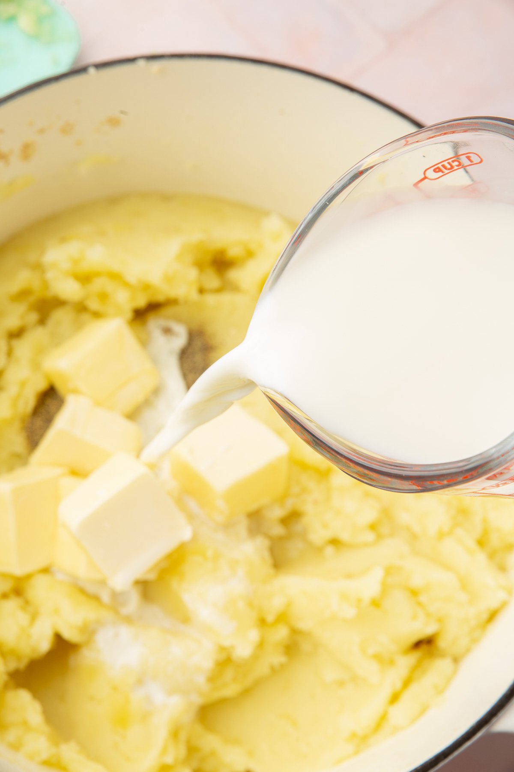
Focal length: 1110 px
Question: Width of the butter cube seen at [124, 520] please.
a: 0.3 inches
b: 0.6 inches
c: 1.2 inches
Answer: c: 1.2 inches

Question: I'd like the distance from the camera to the butter cube seen at [124, 520].
a: 21.2 inches
b: 12.2 inches
Answer: b: 12.2 inches

